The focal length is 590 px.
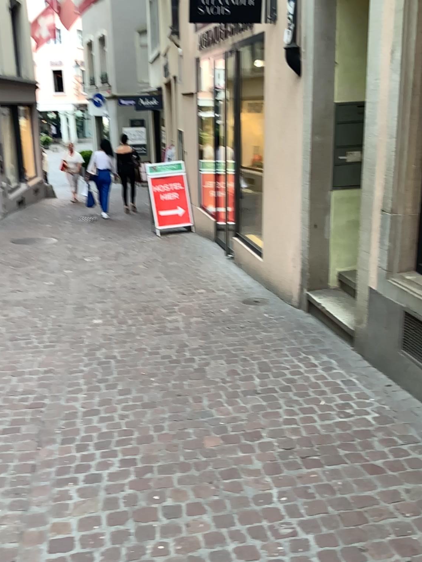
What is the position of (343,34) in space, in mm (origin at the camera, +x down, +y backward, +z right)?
(-1973, -4816, 1062)

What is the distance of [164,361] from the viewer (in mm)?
4148

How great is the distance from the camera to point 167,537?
7.58 feet

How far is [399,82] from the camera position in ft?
11.1

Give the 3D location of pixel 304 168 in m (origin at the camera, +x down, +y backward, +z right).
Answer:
(-0.91, -4.88, 0.76)

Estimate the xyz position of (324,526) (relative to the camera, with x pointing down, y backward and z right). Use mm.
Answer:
(965, -2345, 443)

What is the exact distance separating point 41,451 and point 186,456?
753mm

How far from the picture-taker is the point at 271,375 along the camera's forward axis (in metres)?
3.87

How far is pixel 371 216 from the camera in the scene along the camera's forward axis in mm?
3768

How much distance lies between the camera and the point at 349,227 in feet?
15.3

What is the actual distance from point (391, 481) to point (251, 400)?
1.06m

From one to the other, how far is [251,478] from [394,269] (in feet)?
5.33

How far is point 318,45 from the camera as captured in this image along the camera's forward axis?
15.1 feet

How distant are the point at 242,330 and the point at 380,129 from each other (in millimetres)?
1895

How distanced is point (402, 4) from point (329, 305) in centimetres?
229

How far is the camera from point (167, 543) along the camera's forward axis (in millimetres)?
2279

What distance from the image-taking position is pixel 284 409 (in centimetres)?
339

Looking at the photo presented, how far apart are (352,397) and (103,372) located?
1.63 metres
